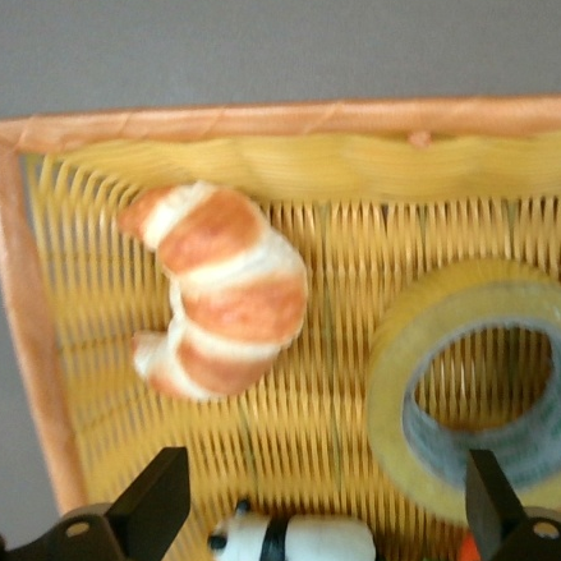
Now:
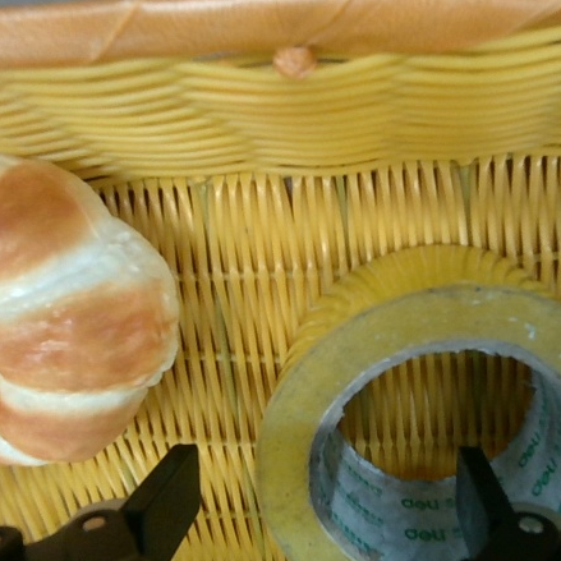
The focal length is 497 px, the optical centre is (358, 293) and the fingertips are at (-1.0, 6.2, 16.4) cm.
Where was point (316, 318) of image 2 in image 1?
[400, 306]
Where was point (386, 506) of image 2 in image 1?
[443, 444]
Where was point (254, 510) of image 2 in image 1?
[336, 451]
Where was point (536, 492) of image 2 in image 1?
[553, 434]
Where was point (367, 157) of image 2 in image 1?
[442, 192]
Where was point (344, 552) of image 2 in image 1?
[420, 466]
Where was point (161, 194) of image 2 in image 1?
[293, 211]
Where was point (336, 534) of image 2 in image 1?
[415, 453]
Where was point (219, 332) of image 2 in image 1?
[325, 313]
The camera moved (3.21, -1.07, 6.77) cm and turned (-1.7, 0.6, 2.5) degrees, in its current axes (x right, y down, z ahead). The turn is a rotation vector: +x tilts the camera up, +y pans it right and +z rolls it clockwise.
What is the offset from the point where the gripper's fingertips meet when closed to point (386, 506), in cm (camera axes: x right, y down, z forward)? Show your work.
Match in image 1: (443, 444)
Lens distortion: small
Without the rotation = (443, 444) rotated by (1.7, -0.6, -2.5) degrees = (443, 424)
Shift in y = 424 - 506 = -82 px
Pixels from centre = 424 - 293 = 131 px
Depth = (focal length × move down - pixels from centre × move ahead) / shift = (497 × (-1.07) - 131 × 6.77) / (-82) = (-531.79 - 886.87) / (-82) = -1418.66 / (-82) = 17.3 cm
Right of the camera = (x - centre x) × depth / focal length = (386 - 358) × 17.3 / 497 = 1.0 cm
Down from the camera = (y - centre y) × depth / focal length = (506 - 293) × 17.3 / 497 = 7.4 cm
From the fingertips = (right, down, depth) - fingertips = (1.0, 7.4, 17.3) - (-1.0, 6.2, 16.4) = (2.0, 1.2, 0.9) cm
Between the fingers? maybe
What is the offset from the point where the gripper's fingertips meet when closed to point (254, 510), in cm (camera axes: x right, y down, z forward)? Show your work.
Match in image 1: (336, 451)
Lens distortion: small
Without the rotation = (336, 451) rotated by (1.7, -0.6, -2.5) degrees = (338, 436)
Shift in x = 338 - 254 = 84 px
Pixels from centre = 338 - 358 = -20 px
Depth = (focal length × move right - pixels from centre × move ahead) / shift = (497 × 3.21 - (-20) × 6.77) / 84 = (1595.37 - (-135.4)) / 84 = 1730.77 / 84 = 20.6 cm
Right of the camera = (x - centre x) × depth / focal length = (254 - 358) × 20.6 / 497 = -4.3 cm
Down from the camera = (y - centre y) × depth / focal length = (510 - 293) × 20.6 / 497 = 9.0 cm
From the fingertips = (right, down, depth) - fingertips = (-4.3, 9.0, 20.6) - (-1.0, 6.2, 16.4) = (-3.3, 2.8, 4.2) cm
Between the fingers? no
